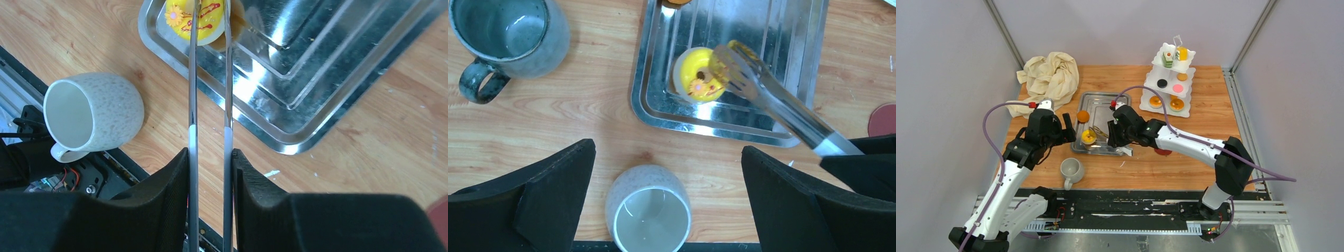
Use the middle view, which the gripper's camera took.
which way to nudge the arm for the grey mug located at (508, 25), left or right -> left
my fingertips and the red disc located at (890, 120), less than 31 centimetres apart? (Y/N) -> N.
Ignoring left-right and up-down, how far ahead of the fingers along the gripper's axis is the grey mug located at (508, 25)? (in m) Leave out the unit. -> 0.184
